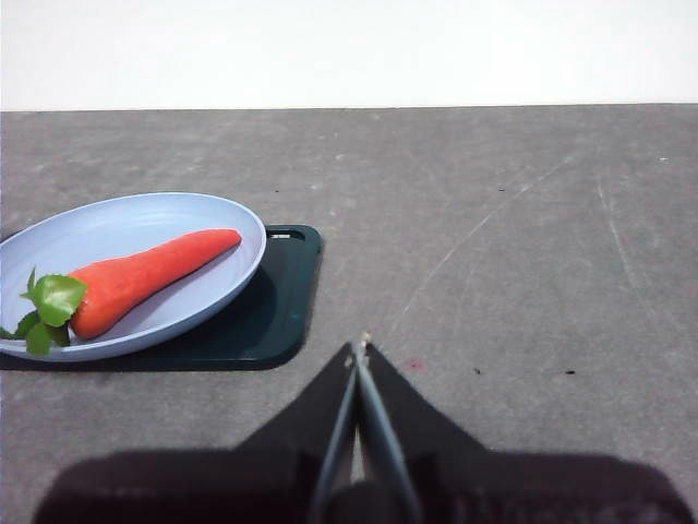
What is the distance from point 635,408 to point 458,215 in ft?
0.743

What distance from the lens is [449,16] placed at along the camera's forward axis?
0.667 m

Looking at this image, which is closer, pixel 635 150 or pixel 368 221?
pixel 368 221

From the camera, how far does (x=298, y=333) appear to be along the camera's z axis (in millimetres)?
305

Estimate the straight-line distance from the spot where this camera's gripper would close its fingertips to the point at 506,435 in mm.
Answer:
159

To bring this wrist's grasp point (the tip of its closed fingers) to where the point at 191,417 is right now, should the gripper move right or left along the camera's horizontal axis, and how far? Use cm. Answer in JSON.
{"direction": "left", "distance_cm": 9.0}

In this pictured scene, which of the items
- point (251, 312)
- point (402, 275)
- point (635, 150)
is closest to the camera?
point (251, 312)

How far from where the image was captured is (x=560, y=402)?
0.874 feet

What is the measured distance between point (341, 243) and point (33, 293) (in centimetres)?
22.2

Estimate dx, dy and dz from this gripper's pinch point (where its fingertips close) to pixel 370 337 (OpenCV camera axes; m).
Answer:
(0.007, 0.019, 0.184)

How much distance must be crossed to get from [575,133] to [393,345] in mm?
447

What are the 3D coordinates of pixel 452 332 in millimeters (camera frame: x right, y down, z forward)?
(60, 46, 315)

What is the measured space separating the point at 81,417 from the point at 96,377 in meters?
0.029

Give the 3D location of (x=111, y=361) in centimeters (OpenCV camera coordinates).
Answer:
(-14.6, 6.0, 29.4)

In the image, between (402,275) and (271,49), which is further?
(271,49)

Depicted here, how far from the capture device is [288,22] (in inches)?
26.80

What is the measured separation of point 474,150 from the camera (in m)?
0.577

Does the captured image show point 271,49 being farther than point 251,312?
Yes

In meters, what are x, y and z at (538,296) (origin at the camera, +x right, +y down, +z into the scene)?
(0.125, 0.025, 0.343)

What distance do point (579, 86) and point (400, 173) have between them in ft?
1.175

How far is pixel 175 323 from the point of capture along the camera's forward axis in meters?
0.275

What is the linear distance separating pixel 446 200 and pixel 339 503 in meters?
0.399

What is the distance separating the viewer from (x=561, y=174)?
0.512 metres

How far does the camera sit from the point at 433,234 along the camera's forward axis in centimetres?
41.9

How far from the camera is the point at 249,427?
0.852ft

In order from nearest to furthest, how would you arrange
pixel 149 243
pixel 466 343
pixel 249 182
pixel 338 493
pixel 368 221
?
1. pixel 338 493
2. pixel 466 343
3. pixel 149 243
4. pixel 368 221
5. pixel 249 182

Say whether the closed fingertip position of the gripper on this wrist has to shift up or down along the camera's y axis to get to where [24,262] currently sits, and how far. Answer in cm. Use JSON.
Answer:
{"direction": "up", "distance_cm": 2.8}
